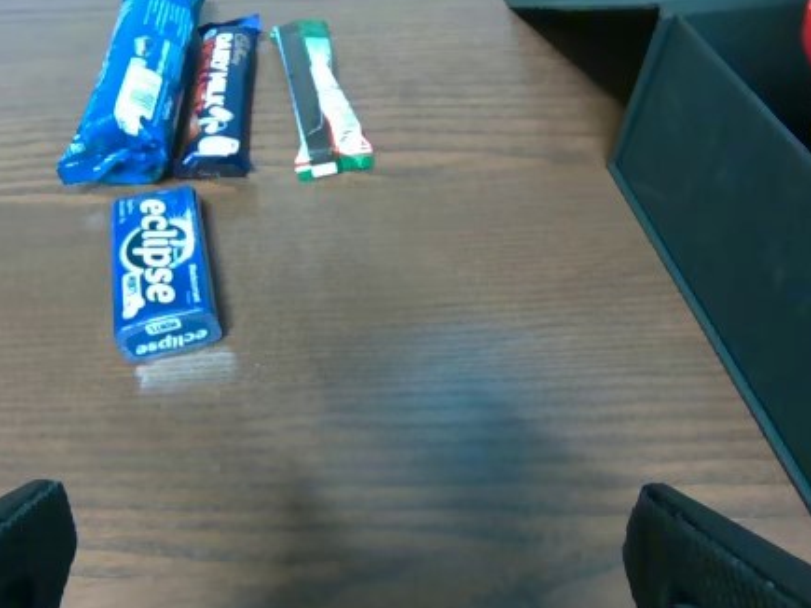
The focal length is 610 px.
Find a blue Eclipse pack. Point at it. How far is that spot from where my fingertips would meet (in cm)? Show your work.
Where the fingertips would meet: at (337, 516), depth: about 9.5 cm
Blue Eclipse pack: at (163, 293), depth: about 23.7 cm
Ahead = object depth - fingertip depth = 23.7 - 9.5 = 14.2 cm
Right of the fingertips: about -7.0 cm
Down from the fingertips: about -3.7 cm
Distance = sqrt(ahead^2 + right^2 + down^2) = sqrt(14.2^2 + (-7.0)^2 + (-3.7)^2) = 16.3 cm
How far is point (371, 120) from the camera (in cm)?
33.5
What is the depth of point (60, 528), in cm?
9.4
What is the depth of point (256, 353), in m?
0.248
